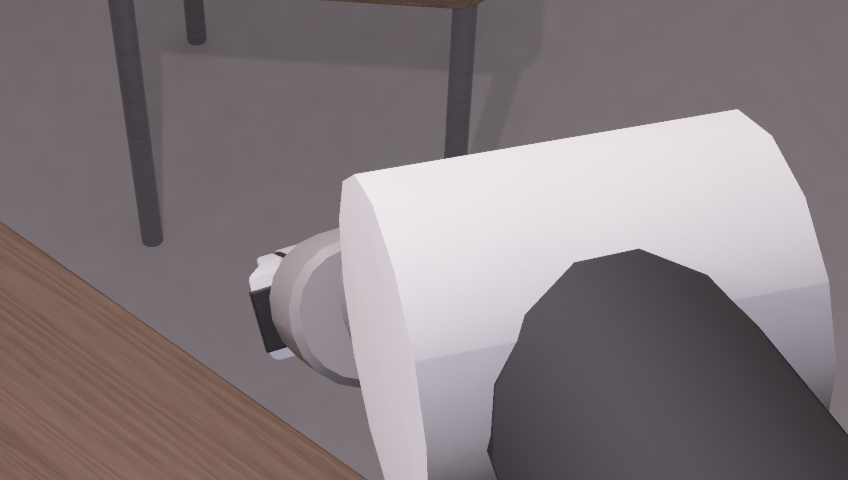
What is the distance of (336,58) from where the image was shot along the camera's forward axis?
8.010 feet

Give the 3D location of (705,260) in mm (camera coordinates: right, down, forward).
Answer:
(57, 4, 352)

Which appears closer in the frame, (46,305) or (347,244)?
(347,244)

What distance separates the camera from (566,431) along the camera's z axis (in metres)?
0.32

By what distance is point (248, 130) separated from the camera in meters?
2.34

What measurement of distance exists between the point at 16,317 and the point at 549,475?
736 mm

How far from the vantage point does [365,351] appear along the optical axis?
15.72 inches

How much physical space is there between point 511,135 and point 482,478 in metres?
2.01

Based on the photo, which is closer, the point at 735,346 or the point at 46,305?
the point at 735,346

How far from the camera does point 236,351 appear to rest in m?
2.09

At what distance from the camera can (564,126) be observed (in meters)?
2.37

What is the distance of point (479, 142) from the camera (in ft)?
7.68

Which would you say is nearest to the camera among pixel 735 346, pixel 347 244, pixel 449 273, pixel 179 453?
pixel 735 346

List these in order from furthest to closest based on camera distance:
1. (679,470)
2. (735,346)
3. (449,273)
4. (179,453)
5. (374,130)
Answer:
(374,130), (179,453), (449,273), (735,346), (679,470)

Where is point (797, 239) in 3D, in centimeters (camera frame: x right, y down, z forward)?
(7.7, 0.0, 35.6)

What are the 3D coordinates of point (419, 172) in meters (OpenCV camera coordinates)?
(-0.001, -0.014, 0.368)

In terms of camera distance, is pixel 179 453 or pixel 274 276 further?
pixel 179 453

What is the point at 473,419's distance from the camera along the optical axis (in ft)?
1.13

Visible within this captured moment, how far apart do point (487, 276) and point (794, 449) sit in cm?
8.0

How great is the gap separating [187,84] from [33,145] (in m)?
0.23

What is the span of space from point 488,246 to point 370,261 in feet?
0.11

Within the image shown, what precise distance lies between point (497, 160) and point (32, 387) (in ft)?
2.14

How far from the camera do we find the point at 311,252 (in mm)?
512
